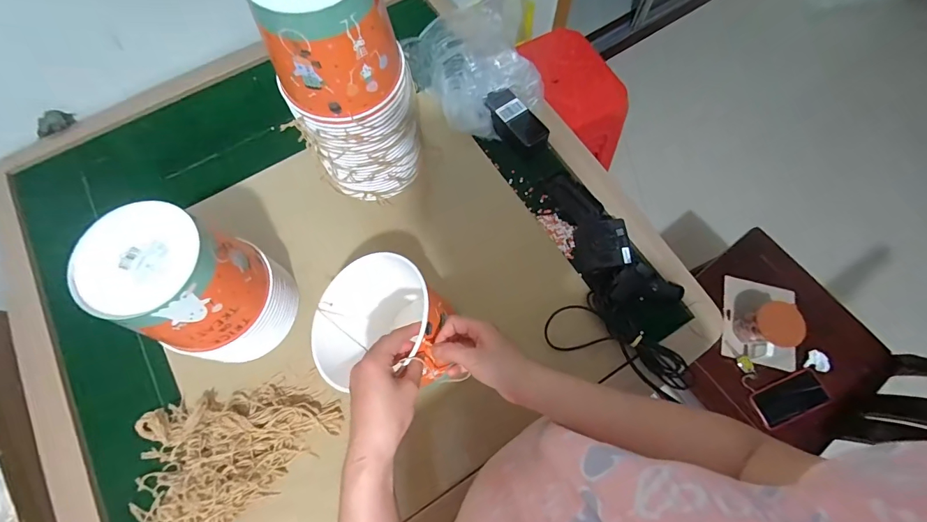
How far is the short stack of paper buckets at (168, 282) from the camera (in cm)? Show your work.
Edge pixels: (80, 237), (291, 329)
Real size ≈ 29.8 cm
Size in the image = √((291 - 80)² + (329 - 237)²) = 230 px
Focal length ≈ 400 px
Distance = focal length × real size / size in the image = 400 × 29.8 / 230 = 51.8 cm
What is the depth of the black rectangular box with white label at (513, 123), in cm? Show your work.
Edge pixels: (487, 94), (541, 151)
Real size ≈ 14.1 cm
Size in the image = √((541 - 487)² + (151 - 94)²) = 79 px
Distance = focal length × real size / size in the image = 400 × 14.1 / 79 = 71.4 cm
